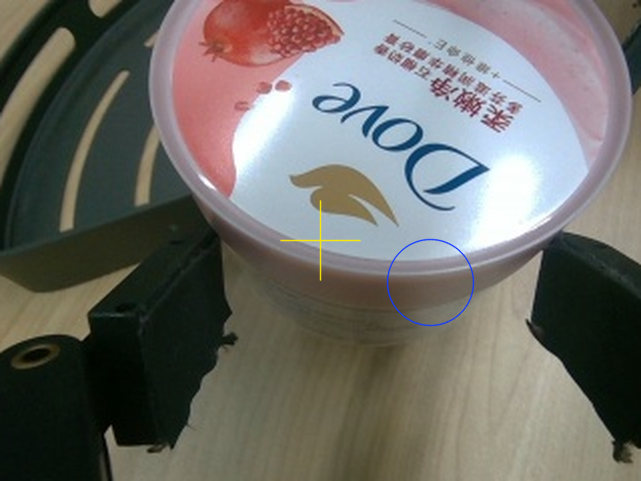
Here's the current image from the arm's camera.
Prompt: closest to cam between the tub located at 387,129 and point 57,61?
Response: The tub located at 387,129

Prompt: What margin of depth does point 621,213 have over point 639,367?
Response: 13.7 cm

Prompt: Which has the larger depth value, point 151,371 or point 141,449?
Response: Point 141,449

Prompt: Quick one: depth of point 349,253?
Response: 6.6 cm

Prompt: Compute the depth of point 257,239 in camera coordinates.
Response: 6.9 cm

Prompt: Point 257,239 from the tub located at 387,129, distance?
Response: 2.8 cm

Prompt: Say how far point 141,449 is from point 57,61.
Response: 22.9 cm

